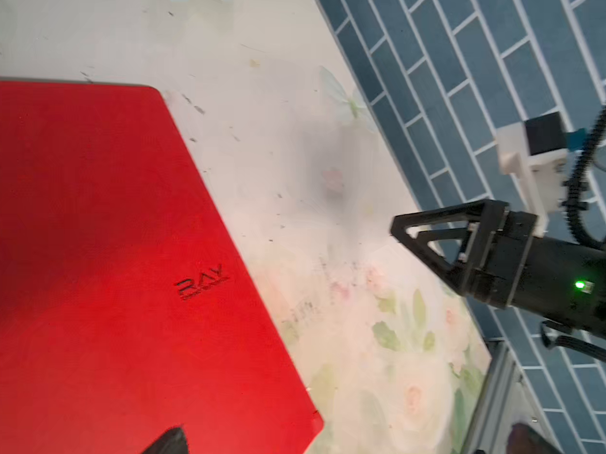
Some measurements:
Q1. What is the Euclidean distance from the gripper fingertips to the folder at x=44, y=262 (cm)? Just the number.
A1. 20.1

